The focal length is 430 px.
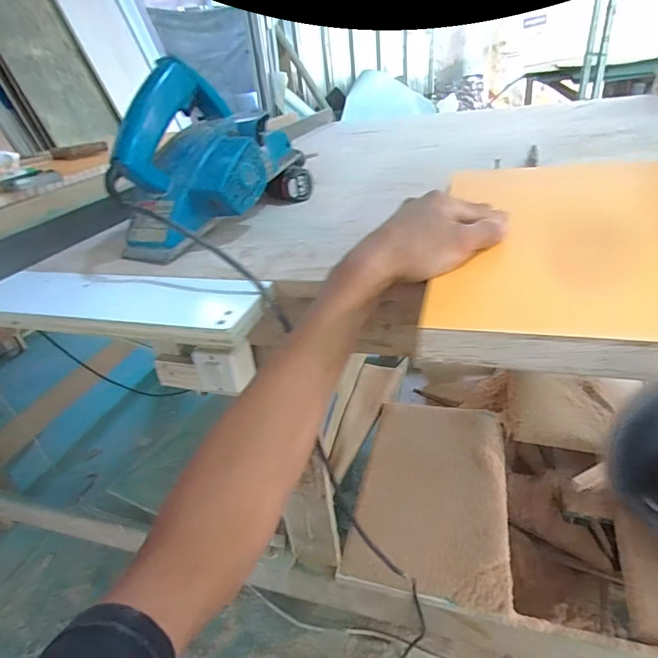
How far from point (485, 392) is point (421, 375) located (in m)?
0.282

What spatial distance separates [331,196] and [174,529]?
1.538 feet

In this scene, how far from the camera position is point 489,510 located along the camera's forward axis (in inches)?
31.47

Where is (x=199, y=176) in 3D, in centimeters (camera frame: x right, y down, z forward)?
(-14.1, -16.5, 46.4)

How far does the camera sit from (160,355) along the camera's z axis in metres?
0.576

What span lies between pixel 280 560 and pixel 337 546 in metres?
0.130

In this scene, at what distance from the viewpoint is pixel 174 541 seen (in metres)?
0.272

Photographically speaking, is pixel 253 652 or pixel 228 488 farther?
pixel 253 652

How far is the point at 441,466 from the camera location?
2.985ft

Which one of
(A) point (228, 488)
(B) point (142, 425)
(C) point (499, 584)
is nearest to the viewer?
(A) point (228, 488)

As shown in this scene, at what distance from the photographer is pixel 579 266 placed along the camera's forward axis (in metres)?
0.564

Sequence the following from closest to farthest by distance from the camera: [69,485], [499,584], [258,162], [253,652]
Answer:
[258,162] < [499,584] < [253,652] < [69,485]

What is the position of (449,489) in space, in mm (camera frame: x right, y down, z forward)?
(241, 323, 859)

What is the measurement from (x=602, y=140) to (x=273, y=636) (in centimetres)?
111.4

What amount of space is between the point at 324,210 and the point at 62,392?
1.194 metres

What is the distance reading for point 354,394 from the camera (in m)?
1.116

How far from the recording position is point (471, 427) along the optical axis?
0.975m

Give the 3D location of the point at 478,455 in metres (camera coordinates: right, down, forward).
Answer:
(0.316, 0.267, 0.904)

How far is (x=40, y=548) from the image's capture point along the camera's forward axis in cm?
104.2

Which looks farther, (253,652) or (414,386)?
(414,386)

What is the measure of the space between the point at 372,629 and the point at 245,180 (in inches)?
34.43

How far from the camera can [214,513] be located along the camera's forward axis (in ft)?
0.922

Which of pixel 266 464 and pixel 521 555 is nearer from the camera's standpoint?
pixel 266 464
